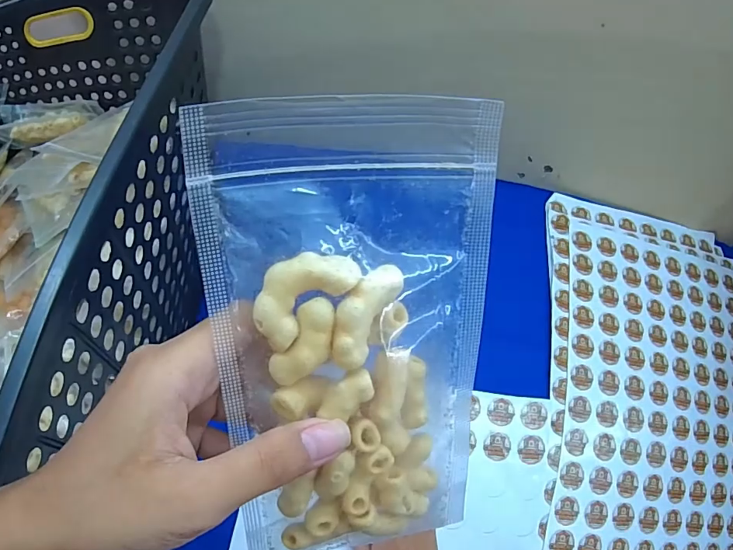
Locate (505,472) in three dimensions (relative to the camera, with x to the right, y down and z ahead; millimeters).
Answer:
(152, 202, 458)

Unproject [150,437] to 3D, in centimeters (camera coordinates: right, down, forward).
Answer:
(-6.3, 4.7, 12.3)

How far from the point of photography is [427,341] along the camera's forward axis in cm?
16.4

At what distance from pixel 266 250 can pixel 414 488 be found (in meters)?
0.106

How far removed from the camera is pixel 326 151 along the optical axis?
13.8cm

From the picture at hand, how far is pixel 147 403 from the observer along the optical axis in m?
0.126

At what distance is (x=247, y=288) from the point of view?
0.470 ft

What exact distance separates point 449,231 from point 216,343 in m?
0.084

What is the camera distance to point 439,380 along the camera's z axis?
169 millimetres

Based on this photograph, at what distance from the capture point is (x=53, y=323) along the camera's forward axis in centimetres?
19.9

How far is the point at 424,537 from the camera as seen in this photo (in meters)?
0.408

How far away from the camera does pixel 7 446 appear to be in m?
0.159

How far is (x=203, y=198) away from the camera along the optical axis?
0.435 feet

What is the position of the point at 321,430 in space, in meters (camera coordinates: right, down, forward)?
(-0.013, 0.047, 0.140)
